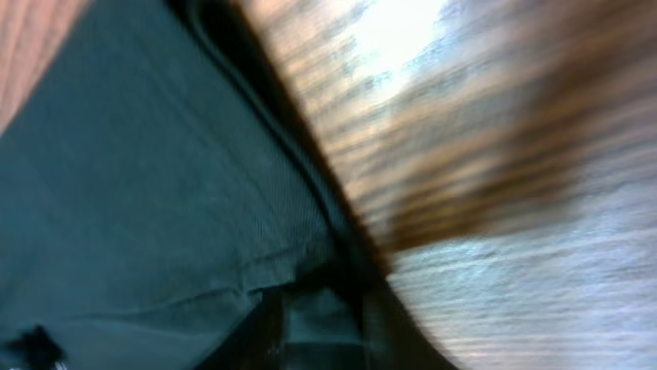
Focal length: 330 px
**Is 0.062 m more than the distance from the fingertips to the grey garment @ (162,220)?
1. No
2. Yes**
1

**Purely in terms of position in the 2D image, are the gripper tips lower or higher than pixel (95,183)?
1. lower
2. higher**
1

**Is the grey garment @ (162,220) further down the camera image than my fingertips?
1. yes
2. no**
2

